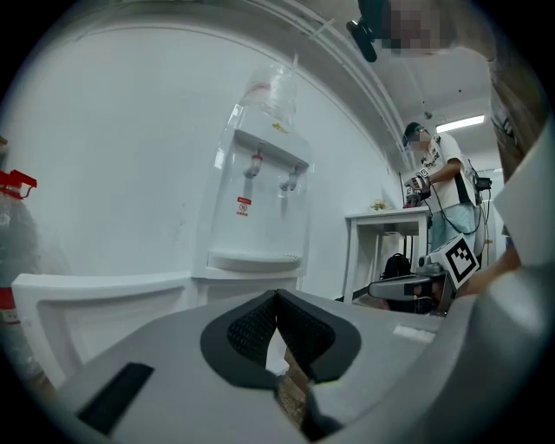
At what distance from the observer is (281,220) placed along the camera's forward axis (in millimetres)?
363

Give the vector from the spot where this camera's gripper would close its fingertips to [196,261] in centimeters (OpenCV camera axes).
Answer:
(-16.3, 2.3, 11.3)

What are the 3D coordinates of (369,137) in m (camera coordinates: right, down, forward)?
(1.624, -1.484, 1.794)

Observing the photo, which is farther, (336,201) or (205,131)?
(336,201)

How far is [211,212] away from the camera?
245 millimetres

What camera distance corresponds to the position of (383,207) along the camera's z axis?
1.198 metres

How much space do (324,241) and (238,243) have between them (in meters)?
0.694

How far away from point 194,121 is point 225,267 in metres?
0.660

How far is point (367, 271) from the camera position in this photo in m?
1.238

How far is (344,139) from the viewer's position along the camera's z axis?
1.200 metres

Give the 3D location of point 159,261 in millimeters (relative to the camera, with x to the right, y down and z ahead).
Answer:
(-438, 148, 376)

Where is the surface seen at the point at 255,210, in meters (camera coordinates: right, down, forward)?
(-0.056, -0.028, 0.326)

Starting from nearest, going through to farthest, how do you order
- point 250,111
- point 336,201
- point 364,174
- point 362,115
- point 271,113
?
point 250,111 → point 271,113 → point 336,201 → point 364,174 → point 362,115

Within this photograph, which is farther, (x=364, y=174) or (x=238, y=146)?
(x=364, y=174)

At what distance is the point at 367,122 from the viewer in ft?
6.132

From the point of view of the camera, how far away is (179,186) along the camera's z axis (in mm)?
435

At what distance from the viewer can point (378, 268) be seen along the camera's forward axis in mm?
1338

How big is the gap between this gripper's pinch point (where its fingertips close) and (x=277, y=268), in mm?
197

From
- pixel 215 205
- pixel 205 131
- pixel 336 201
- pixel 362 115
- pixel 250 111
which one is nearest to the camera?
pixel 215 205

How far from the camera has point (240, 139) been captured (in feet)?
0.974

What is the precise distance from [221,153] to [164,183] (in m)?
0.341

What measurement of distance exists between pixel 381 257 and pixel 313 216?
4.657ft

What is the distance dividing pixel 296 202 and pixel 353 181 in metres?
1.089

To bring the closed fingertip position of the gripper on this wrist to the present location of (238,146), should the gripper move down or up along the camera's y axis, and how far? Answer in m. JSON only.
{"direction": "up", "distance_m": 0.247}

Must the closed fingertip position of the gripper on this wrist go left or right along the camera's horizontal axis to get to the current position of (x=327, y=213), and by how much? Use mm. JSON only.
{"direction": "right", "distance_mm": 341}

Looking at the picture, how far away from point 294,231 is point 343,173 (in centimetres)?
100.7

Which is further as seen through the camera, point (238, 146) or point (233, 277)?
point (238, 146)
